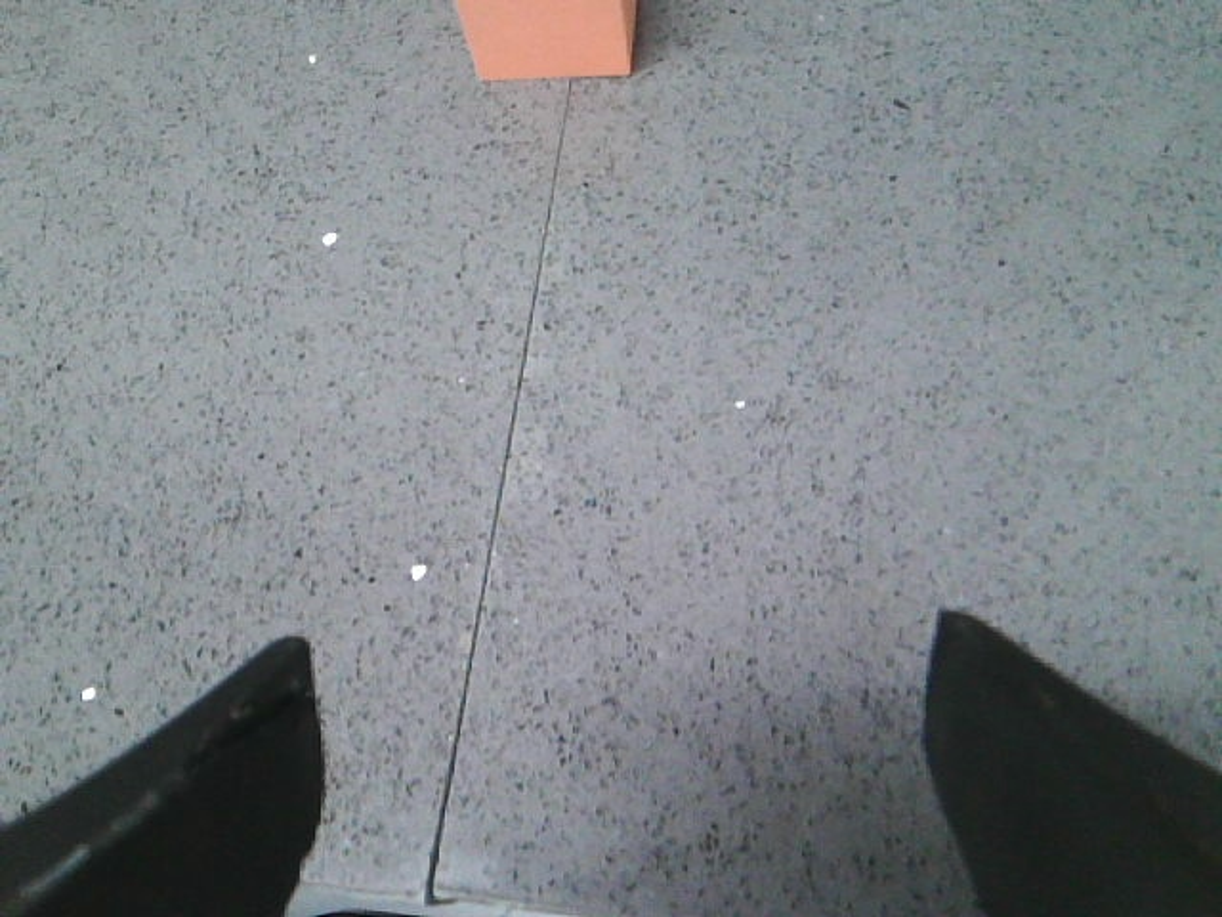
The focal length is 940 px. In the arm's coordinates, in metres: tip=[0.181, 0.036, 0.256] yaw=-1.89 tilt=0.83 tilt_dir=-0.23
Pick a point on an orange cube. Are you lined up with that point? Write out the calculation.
Orange cube: at (524, 39)
Going straight down, the gripper lands at: (687, 813)
Error right in the picture ≈ -0.044 m
Error up in the picture ≈ 0.268 m
Picture right, in the arm's axes = (cos(yaw), sin(yaw)) = (cos(-1.89), sin(-1.89)) = (-0.314, -0.949)
Picture up, in the arm's axes = (-sin(yaw), cos(yaw)) = (0.949, -0.314)
Move = error right * picture right + error up * picture up = -0.044 * (-0.314, -0.949) + 0.268 * (0.949, -0.314) = (0.268, -0.042) m
New position = tip + move = (0.181, 0.036) + (0.268, -0.042) = (0.449, -0.006) m
Distance to move = sqrt(0.268^2 + (-0.042)^2) = 0.271 m
Lined up (within 0.02 m)? 0.271 >= 0.02, so no
